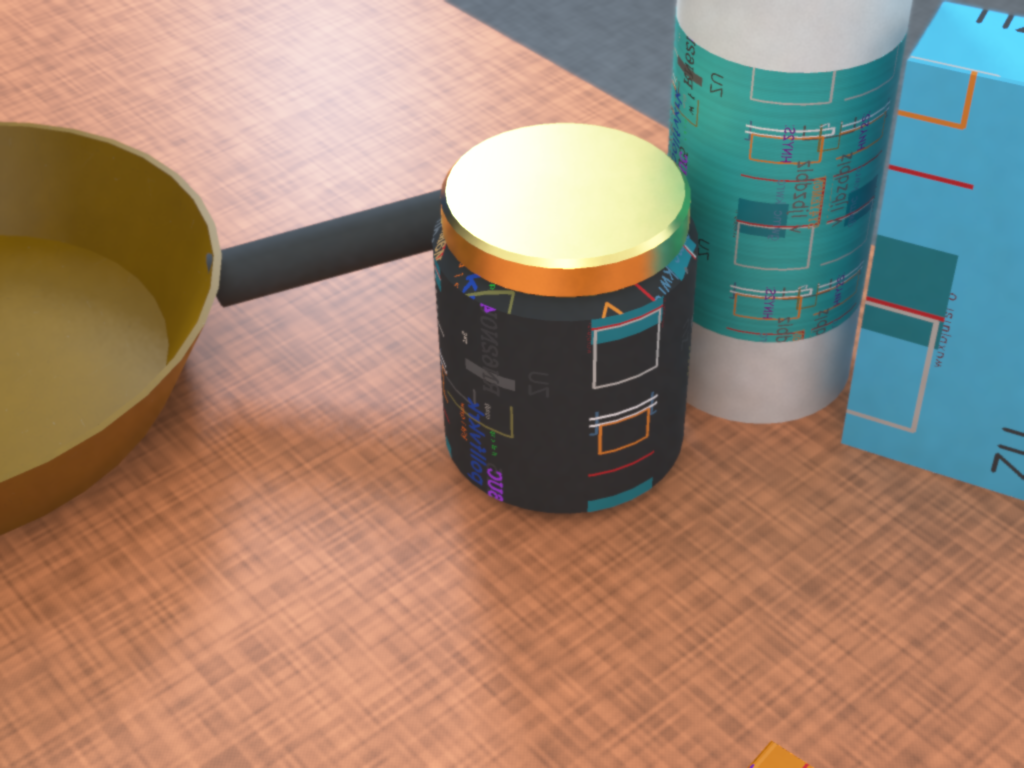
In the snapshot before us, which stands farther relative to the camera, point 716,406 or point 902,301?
point 716,406

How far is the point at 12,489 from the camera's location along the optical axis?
509 mm

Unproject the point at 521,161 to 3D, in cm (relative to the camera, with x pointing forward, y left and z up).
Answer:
(51.1, -0.3, 7.4)

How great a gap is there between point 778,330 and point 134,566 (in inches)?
9.49

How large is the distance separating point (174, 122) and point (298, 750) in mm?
377

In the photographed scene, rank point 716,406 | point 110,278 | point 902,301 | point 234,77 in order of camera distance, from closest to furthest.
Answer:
1. point 902,301
2. point 716,406
3. point 110,278
4. point 234,77

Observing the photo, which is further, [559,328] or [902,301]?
[902,301]

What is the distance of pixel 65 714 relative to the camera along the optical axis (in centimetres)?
48.4

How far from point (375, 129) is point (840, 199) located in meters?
0.290

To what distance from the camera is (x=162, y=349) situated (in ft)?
2.004

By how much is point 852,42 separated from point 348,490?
234mm

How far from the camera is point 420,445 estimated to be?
57.2 cm

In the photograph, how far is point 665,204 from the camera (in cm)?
49.0

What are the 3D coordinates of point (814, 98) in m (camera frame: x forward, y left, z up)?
(0.485, -0.096, 0.090)

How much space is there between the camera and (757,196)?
51.1 centimetres

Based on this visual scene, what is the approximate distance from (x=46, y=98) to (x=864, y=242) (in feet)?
1.415

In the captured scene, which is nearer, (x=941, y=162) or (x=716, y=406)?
(x=941, y=162)

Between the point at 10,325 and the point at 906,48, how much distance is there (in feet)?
6.477

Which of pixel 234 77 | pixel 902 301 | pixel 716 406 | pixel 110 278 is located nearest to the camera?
pixel 902 301

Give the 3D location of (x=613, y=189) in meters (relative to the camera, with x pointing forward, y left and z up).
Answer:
(0.497, -0.033, 0.063)

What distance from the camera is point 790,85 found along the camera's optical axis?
48.2 centimetres

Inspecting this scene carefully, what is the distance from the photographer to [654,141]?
725 mm

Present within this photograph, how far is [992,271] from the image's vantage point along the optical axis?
0.493 m
